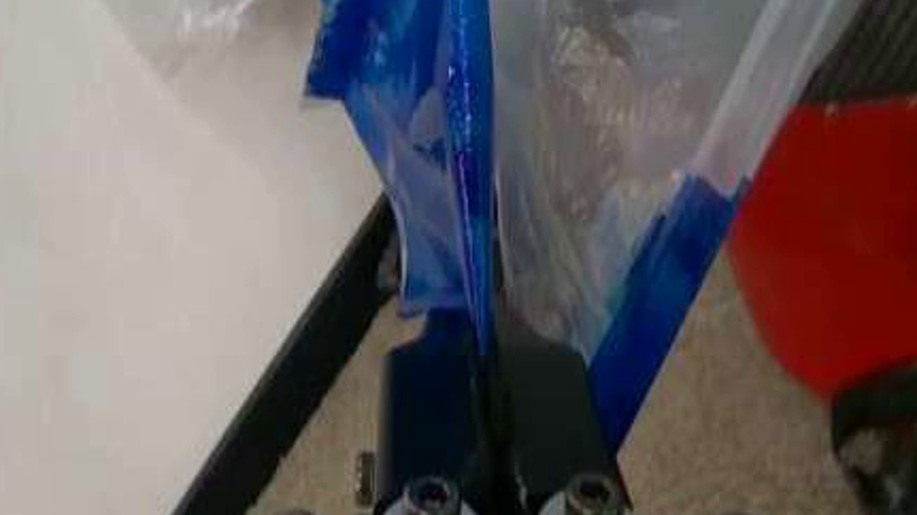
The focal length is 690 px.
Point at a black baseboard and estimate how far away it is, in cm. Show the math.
Pixel: (275, 405)
Edges: (214, 450), (266, 484)
Apparent size = √((266 - 214)² + (484 - 450)²) = 62 px
Physical size ≈ 4.5 cm
Distance = focal length × physical size / apparent size = 690 × 4.5 / 62 = 50.1 cm
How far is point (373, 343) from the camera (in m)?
0.536
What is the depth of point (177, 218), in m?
0.468
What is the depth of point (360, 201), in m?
0.526
